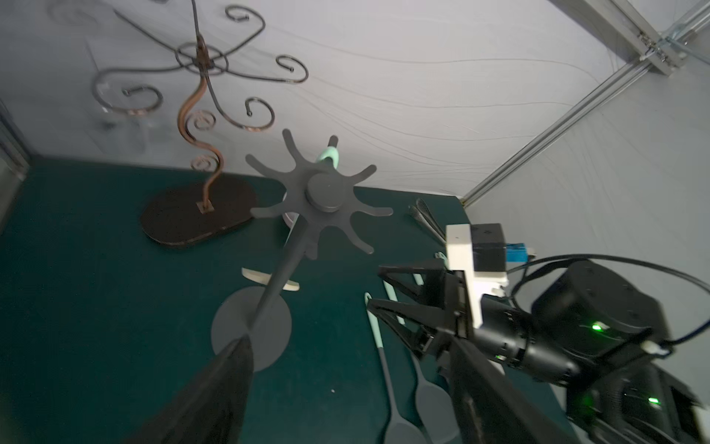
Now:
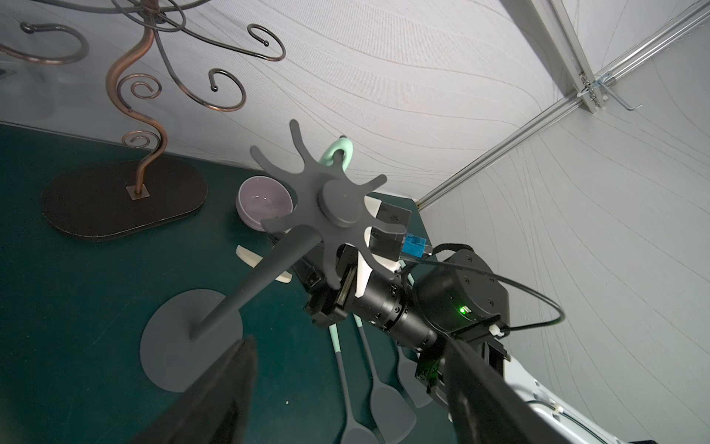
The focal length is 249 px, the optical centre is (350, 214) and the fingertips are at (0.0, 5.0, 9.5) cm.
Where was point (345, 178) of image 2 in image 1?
[334, 172]
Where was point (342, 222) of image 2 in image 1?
[326, 208]
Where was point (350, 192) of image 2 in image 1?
[335, 183]
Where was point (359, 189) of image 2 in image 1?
[347, 179]
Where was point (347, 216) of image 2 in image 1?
[330, 202]
